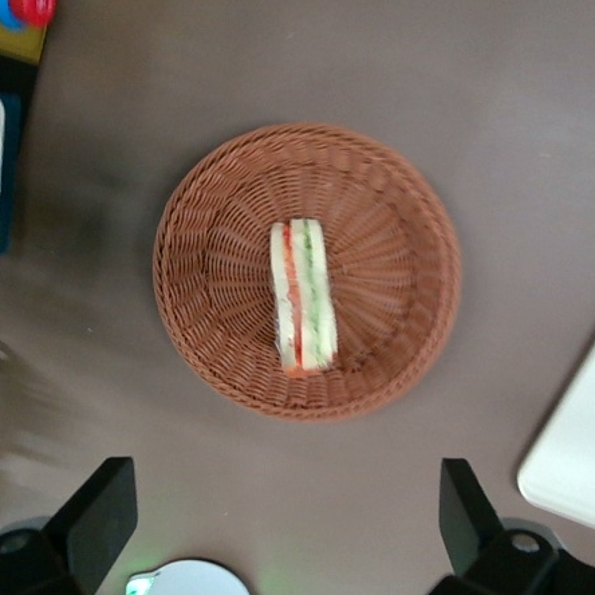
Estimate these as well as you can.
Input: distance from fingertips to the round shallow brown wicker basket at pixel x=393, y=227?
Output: About 38.1 centimetres.
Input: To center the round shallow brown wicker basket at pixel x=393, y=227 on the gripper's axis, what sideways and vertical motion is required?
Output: Right: 7.6 centimetres and up: 6.4 centimetres.
